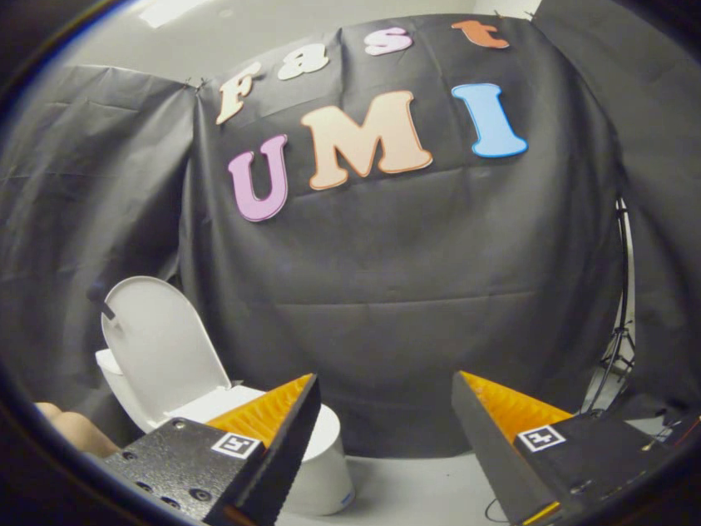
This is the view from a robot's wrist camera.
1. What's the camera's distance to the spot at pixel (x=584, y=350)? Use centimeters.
about 51 cm
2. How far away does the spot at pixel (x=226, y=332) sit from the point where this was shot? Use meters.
about 0.94 m
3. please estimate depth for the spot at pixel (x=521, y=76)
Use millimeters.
about 482 mm
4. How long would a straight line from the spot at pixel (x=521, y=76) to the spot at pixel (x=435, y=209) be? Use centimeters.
about 60 cm
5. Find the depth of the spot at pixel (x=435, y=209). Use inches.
about 25 in
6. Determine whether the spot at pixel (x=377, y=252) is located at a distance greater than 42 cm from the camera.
yes
